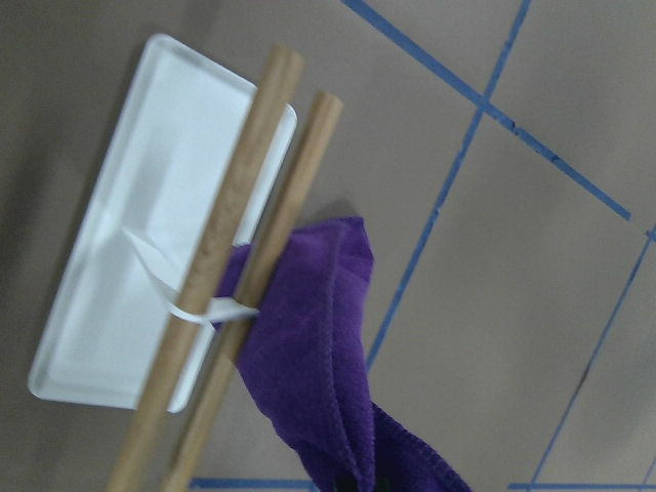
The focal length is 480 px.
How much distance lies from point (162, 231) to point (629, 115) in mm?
540

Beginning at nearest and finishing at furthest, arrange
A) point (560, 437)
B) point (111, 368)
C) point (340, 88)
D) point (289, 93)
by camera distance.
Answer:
point (289, 93)
point (111, 368)
point (340, 88)
point (560, 437)

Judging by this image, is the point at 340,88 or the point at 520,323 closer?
the point at 340,88

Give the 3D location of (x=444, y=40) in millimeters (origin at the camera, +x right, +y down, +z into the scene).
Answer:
(97, -174, 399)

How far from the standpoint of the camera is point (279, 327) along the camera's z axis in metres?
0.21

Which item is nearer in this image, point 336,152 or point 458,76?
point 336,152

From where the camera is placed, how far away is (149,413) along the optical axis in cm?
22.1

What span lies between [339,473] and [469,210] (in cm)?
36.9

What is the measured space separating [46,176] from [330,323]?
21.0 centimetres

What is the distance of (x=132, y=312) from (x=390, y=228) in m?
0.22

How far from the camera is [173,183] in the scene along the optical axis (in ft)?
1.06

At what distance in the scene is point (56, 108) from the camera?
0.28m

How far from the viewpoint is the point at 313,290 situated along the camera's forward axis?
20.7 centimetres

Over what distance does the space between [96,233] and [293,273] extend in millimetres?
158

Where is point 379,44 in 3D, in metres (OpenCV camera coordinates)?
(0.040, -0.159, 0.371)

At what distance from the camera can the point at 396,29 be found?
37.4cm

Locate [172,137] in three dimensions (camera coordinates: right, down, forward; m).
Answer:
(-0.103, -0.073, 0.315)

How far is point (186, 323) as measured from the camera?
21.5 centimetres

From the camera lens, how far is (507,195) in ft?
1.62

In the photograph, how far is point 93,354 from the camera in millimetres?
331

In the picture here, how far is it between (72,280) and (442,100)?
1.061 ft

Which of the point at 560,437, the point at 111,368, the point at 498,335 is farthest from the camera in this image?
the point at 560,437

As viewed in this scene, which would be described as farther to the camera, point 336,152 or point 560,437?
point 560,437
